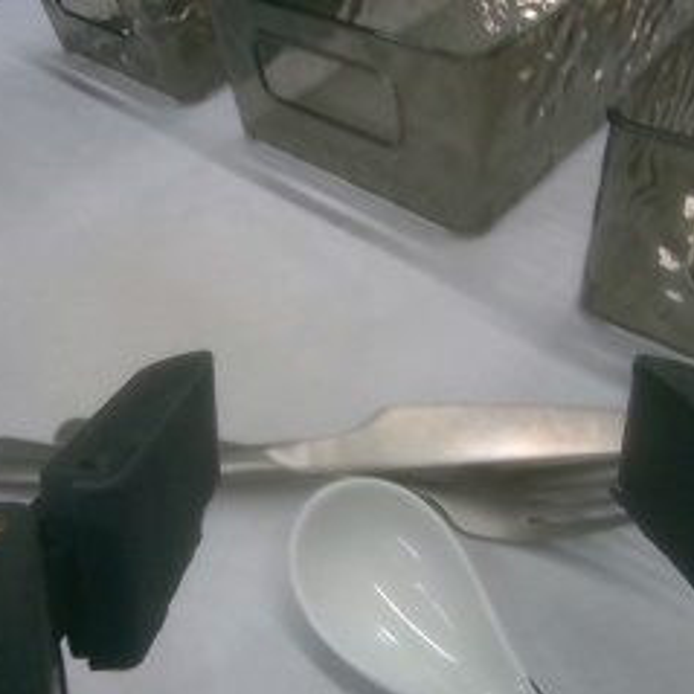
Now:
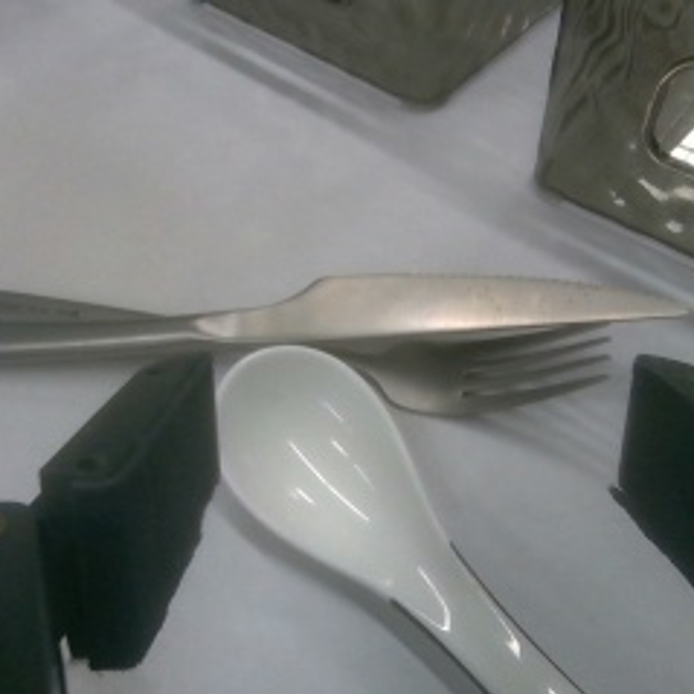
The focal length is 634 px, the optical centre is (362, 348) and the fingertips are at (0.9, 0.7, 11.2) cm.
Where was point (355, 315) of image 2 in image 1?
[421, 444]
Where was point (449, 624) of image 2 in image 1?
out of view
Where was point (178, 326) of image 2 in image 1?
[251, 456]
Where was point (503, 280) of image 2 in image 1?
[562, 409]
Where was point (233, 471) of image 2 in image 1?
[313, 607]
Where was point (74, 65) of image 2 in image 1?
[143, 199]
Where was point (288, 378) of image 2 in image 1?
[362, 512]
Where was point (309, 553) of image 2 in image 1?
[391, 692]
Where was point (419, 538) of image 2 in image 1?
[498, 673]
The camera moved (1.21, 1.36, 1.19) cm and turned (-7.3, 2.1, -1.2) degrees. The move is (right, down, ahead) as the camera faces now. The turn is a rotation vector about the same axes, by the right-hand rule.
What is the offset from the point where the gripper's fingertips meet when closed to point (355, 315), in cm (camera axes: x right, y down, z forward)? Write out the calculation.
Match in image 1: (421, 444)
Lens distortion: small
With the camera's turn undone = (421, 444) rotated by (7.3, -2.1, 1.2) degrees = (396, 363)
Parallax in y = 363 - 315 = 48 px
Pixels from centre = 363 - 348 = 15 px
Depth = (focal length * move down - pixels from centre * move ahead) / parallax = (634 * 1.36 - 15 * 1.19) / 48 = (862.24 - 17.85) / 48 = 844.39 / 48 = 17.6 cm
Right of the camera = (x - centre x) * depth / focal length = (355 - 362) * 17.6 / 634 = -0.2 cm
Down from the camera = (y - centre y) * depth / focal length = (315 - 348) * 17.6 / 634 = -0.9 cm
Offset = (right, down, depth) - fingertips = (-0.2, -0.9, 17.6) - (0.9, 0.7, 11.2) = (-1.1, -1.6, 6.4) cm
Between the fingers? no
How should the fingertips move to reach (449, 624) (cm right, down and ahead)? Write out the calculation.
Match in image 1: out of view, so can't triangulate
Estimated depth: about 14.0 cm
Right of the camera = (x - centre x) * depth / focal length = (449 - 362) * 14.0 / 634 = 1.9 cm
Down from the camera = (y - centre y) * depth / focal length = (624 - 348) * 14.0 / 634 = 6.1 cm
Offset = (right, down, depth) - fingertips = (1.9, 6.1, 14.0) - (0.9, 0.7, 11.2) = (1.0, 5.4, 2.8) cm
Between the fingers? no
